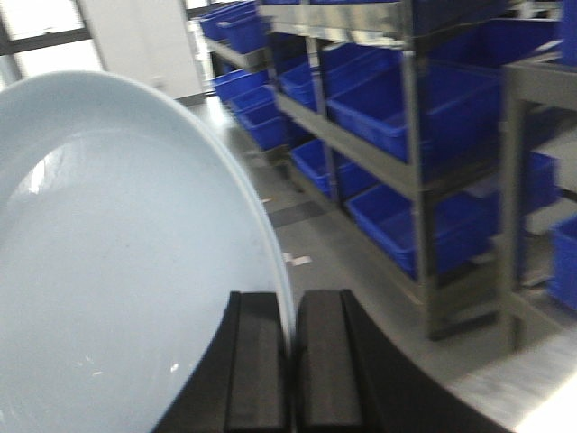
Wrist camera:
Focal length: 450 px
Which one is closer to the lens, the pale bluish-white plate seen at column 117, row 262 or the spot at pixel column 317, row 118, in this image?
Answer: The pale bluish-white plate seen at column 117, row 262
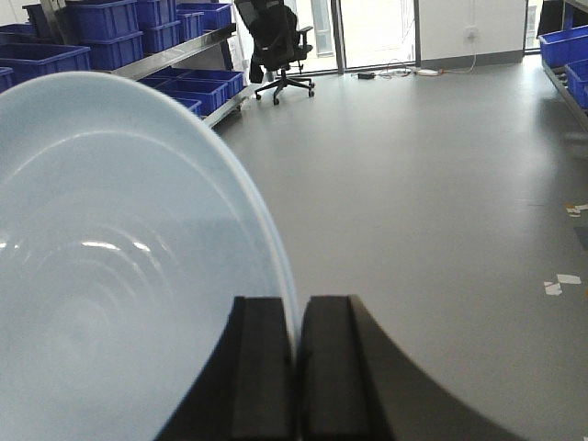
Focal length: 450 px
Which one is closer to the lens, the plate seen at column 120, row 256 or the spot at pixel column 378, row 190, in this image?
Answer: The plate seen at column 120, row 256
